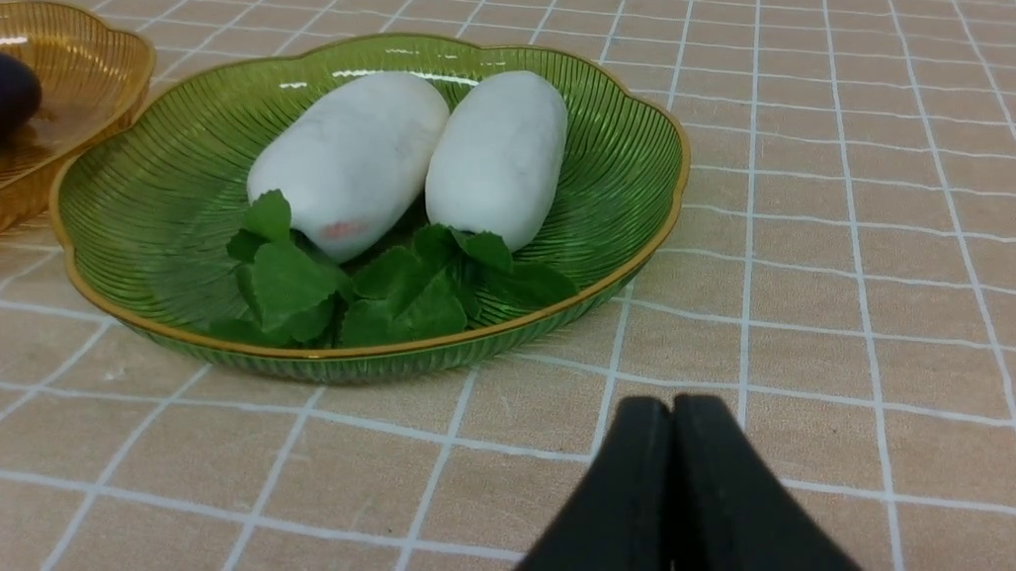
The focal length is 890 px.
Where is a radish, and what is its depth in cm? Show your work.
Pixel: (492, 177)
Endpoints: (443, 134), (558, 174)
Size in the image = √((558 - 443)² + (174 - 134)²) = 122 px
True size ≈ 5.2 cm
Distance from the camera = focal length · true size / size in the image = 890 · 5.2 / 122 = 37.9 cm
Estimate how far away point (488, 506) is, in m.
0.280
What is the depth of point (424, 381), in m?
0.320
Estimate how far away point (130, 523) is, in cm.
26.8
